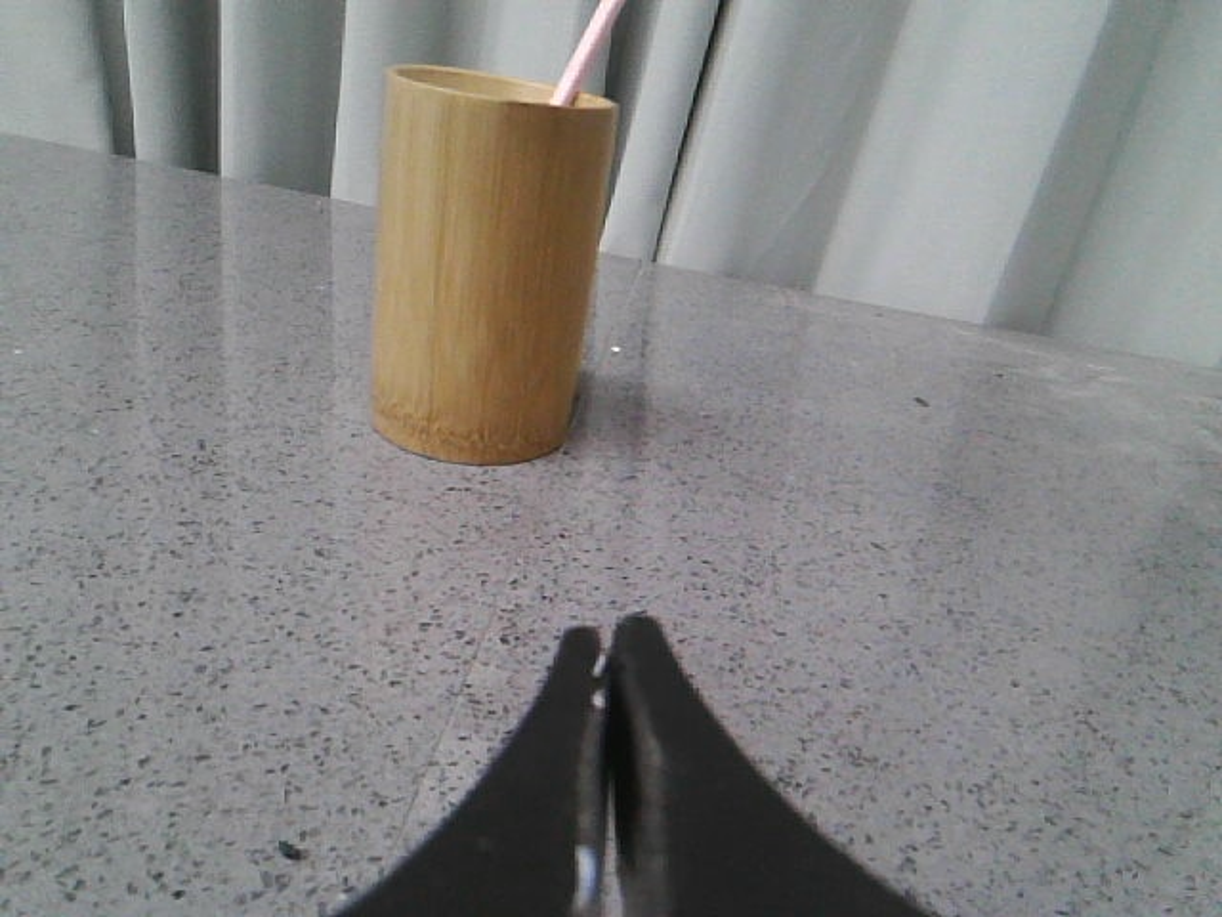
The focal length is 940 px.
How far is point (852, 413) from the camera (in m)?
0.461
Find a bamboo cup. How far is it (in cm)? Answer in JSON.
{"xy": [491, 266], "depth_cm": 31.1}
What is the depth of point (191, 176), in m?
0.663
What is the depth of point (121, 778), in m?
0.196
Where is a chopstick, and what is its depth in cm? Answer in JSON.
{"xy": [587, 48], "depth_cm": 35.4}
